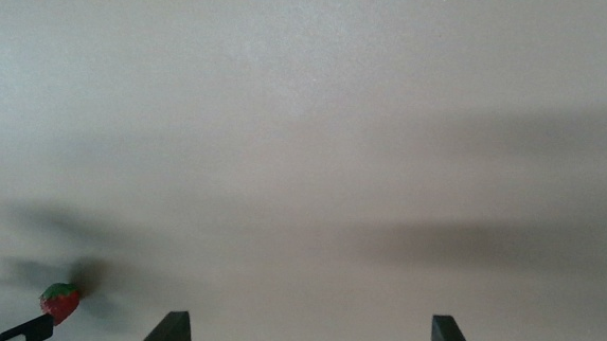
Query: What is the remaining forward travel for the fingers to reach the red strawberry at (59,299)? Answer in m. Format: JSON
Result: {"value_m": 0.216}
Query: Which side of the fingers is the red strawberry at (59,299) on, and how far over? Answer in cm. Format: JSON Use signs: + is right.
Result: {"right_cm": -25.5}
